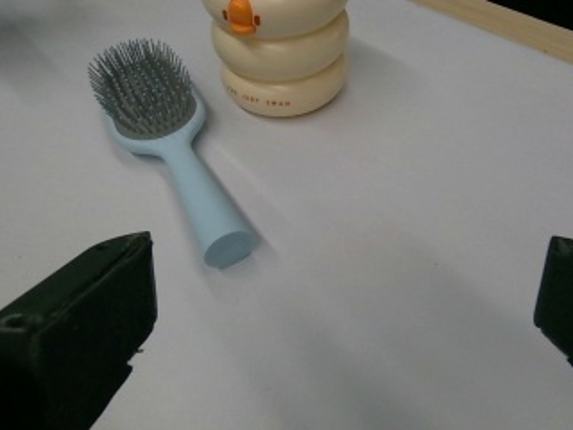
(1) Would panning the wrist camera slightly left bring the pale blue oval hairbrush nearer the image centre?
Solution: yes
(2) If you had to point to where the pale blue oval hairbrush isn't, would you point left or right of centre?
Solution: right
